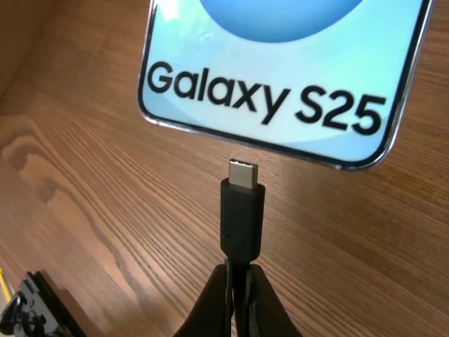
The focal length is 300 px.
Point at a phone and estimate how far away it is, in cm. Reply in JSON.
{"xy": [278, 75], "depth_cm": 7.4}
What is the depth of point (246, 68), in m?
0.077
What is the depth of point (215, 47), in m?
0.080
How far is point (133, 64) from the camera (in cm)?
49.2
